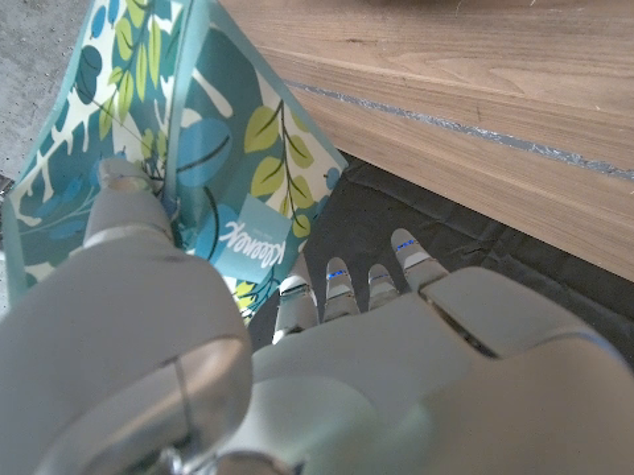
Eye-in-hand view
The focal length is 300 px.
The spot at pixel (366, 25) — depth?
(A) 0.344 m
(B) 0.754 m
A
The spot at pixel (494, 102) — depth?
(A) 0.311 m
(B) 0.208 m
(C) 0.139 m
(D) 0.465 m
A
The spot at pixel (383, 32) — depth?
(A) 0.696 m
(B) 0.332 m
B
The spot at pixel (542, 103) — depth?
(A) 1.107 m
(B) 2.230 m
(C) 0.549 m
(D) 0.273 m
D
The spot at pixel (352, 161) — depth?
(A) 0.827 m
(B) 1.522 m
A
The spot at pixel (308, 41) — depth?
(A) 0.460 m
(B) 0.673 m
A
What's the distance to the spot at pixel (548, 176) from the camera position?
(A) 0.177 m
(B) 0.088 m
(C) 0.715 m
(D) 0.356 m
D
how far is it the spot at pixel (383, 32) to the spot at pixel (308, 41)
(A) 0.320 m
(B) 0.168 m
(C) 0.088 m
B
